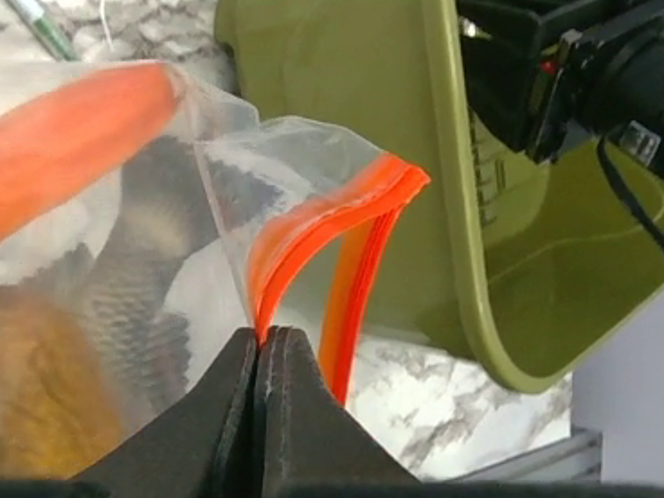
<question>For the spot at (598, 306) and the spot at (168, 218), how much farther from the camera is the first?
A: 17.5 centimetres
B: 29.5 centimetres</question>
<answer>B</answer>
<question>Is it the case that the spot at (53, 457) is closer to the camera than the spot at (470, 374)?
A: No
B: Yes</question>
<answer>B</answer>
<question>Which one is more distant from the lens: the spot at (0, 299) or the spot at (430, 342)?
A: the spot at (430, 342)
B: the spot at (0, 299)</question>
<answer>A</answer>
